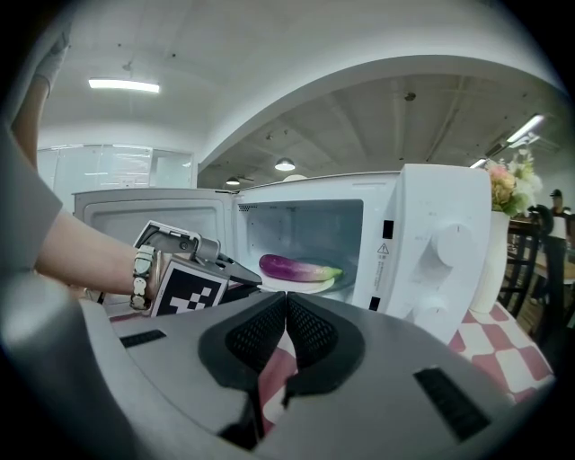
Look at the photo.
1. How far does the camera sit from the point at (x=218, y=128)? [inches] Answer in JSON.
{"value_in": 80}
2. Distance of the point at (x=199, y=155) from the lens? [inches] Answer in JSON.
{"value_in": 101}
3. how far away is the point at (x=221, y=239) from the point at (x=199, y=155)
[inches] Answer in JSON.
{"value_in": 134}
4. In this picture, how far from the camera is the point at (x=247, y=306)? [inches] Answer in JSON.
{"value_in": 3}
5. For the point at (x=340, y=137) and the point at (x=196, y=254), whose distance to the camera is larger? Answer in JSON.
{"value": "point at (x=340, y=137)"}
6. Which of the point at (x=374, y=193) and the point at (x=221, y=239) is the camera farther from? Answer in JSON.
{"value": "point at (x=221, y=239)"}
